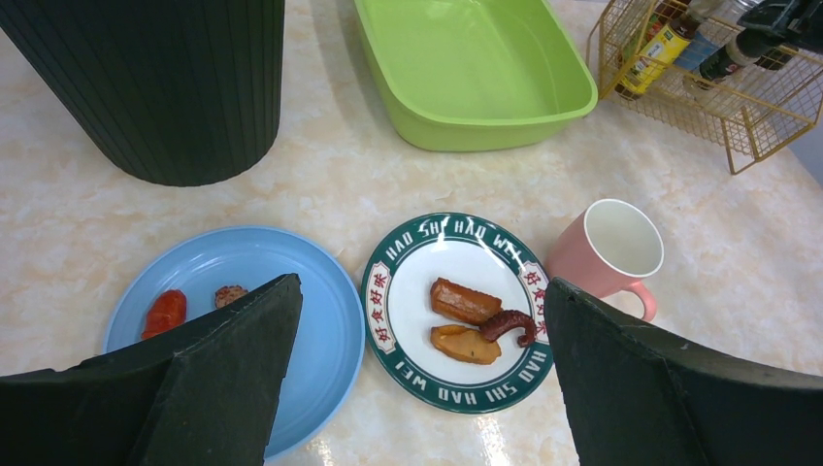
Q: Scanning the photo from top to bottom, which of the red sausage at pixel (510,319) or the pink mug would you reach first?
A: the pink mug
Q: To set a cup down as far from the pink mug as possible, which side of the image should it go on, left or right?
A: left
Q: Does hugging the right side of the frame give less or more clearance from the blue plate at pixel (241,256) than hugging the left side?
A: more
